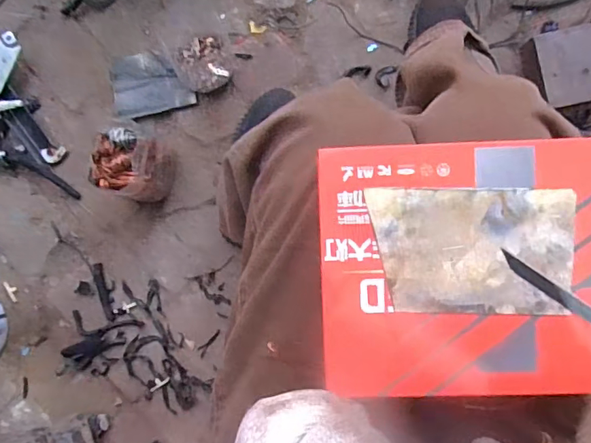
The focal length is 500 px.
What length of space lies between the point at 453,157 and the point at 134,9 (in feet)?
2.484

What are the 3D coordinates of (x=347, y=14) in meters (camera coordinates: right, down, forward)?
(0.088, -0.346, 0.828)

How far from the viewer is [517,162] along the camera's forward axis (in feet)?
0.944

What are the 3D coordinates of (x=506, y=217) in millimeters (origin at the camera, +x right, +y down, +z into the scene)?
(123, -3, 290)

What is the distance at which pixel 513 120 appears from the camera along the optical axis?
34.3 cm

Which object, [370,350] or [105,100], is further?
[105,100]

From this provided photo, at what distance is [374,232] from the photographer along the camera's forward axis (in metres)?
0.295

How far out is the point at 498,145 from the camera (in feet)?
0.946

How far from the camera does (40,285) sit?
86.6 centimetres

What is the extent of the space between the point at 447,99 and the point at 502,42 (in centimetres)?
50.6

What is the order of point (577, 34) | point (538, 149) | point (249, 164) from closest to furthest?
point (538, 149) < point (249, 164) < point (577, 34)

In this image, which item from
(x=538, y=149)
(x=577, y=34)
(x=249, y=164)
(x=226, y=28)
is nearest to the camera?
(x=538, y=149)

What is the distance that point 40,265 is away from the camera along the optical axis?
2.852 feet

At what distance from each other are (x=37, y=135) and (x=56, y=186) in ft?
0.311

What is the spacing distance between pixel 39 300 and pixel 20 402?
177 mm

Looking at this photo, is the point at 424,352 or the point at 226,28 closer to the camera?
the point at 424,352

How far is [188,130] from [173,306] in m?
0.300

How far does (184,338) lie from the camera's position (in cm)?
84.7

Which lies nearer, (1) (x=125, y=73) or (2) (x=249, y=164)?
(2) (x=249, y=164)

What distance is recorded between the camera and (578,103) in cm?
75.9

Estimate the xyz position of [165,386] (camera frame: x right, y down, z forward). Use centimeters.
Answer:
(-21.9, 27.8, 83.8)

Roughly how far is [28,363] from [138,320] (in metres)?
0.211

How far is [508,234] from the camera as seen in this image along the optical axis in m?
0.291
